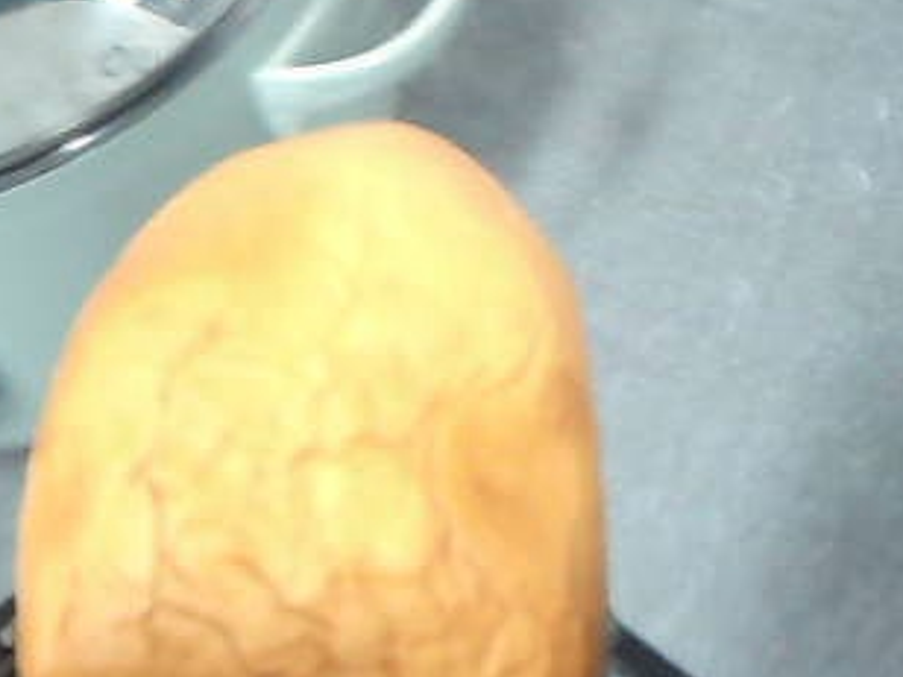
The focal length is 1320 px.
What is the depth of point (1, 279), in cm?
30.9
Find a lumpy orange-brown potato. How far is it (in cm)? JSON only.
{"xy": [315, 517], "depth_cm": 9.2}
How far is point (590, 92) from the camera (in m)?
0.439
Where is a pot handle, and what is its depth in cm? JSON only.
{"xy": [323, 92], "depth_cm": 31.0}
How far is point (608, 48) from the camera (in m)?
0.446
